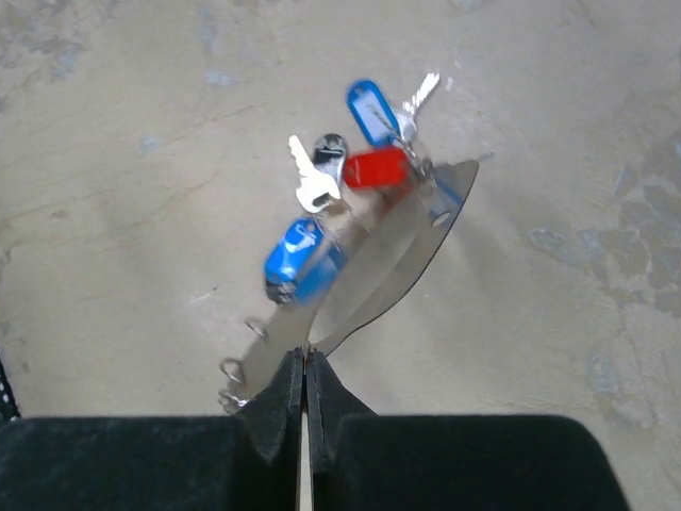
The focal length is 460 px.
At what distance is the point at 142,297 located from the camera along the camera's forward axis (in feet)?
1.032

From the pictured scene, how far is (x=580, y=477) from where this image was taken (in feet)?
0.104

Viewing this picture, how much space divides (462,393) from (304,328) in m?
0.101

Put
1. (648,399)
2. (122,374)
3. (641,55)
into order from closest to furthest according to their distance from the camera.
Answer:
(648,399) → (641,55) → (122,374)

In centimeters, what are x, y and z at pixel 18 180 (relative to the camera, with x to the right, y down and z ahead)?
(-25.4, -5.9, 34.7)

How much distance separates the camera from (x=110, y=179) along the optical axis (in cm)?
33.2

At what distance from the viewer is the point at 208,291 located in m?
0.307

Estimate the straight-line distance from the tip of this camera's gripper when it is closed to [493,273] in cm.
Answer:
16.5

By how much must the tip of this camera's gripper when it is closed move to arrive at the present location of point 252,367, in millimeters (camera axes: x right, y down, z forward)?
(-46, 44, 147)

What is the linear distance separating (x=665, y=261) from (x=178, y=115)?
0.320 metres

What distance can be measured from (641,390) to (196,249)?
27.8 cm

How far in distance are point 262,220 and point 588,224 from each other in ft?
0.646

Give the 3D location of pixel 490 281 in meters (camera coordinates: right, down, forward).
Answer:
(0.087, 0.015, 0.277)

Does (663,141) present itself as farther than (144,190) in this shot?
No

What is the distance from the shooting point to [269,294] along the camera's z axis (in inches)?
11.72

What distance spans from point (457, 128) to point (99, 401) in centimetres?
30.2

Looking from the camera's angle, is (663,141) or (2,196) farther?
(2,196)

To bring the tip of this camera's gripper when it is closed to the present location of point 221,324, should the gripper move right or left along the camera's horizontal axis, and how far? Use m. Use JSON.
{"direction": "left", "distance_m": 0.068}

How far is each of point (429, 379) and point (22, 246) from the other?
1.027 feet

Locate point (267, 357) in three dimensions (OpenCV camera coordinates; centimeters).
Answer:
(-4.7, 6.5, 29.3)

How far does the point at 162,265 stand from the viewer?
1.034 feet

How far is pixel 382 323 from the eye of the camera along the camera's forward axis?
0.284 meters

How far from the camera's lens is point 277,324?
0.295 m

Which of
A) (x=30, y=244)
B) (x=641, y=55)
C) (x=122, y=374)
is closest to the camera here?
(x=641, y=55)

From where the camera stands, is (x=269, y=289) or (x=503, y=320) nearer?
(x=503, y=320)

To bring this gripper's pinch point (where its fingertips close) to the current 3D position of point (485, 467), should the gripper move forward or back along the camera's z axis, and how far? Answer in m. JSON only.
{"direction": "back", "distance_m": 0.115}

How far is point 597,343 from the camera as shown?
263mm
